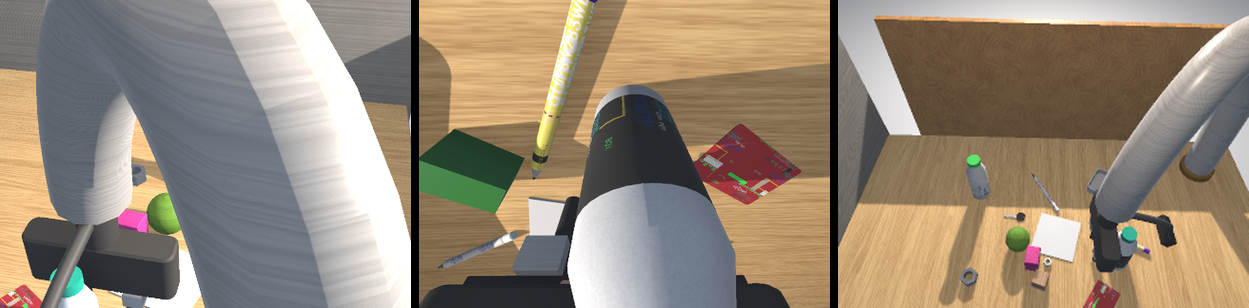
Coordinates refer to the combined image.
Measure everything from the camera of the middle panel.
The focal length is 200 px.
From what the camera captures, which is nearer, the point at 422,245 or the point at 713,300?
the point at 713,300

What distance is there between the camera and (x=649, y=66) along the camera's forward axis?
0.365ft

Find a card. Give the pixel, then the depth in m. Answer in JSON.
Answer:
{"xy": [744, 166], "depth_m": 0.161}

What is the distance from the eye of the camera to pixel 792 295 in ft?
1.240

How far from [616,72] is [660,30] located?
30 mm

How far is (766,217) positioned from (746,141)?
0.117 meters

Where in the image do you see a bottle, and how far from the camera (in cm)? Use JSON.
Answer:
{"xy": [646, 216], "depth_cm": 4.7}

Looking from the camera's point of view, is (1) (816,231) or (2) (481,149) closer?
(2) (481,149)

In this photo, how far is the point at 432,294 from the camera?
0.267 feet

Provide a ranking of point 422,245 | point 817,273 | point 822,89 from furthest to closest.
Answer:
point 817,273
point 422,245
point 822,89

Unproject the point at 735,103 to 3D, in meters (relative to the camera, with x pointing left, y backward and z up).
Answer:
(-0.071, -0.127, 0.032)

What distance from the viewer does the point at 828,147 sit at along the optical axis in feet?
0.499

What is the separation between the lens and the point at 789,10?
97 mm

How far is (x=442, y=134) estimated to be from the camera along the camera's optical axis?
5.29 inches

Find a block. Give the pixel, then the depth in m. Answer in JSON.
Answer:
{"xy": [468, 171], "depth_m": 0.119}

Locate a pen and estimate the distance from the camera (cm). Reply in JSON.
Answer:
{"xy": [562, 79], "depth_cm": 10.4}

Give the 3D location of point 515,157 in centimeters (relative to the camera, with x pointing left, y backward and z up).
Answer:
(8.0, -14.4, -0.3)

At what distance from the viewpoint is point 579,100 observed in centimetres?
12.3

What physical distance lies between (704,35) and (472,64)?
126mm

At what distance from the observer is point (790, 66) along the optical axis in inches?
4.48

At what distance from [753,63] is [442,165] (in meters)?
0.187
